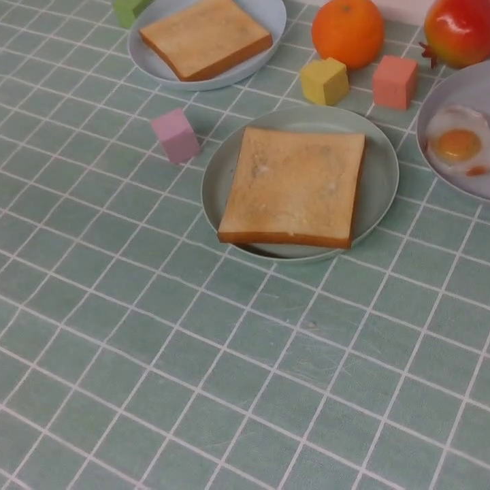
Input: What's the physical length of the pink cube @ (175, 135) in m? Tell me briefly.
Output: At its longest, the pink cube @ (175, 135) measures roughly 0.049 m.
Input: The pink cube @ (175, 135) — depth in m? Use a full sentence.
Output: Along the camera's viewing axis, the pink cube @ (175, 135) is 0.596 m out.
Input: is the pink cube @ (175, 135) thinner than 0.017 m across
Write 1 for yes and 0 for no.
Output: 0
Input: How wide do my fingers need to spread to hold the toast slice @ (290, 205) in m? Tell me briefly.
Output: Edge to edge, the toast slice @ (290, 205) spans 0.115 m.
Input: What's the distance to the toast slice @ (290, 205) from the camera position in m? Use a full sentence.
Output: Along the camera's viewing axis, the toast slice @ (290, 205) is 0.534 m out.
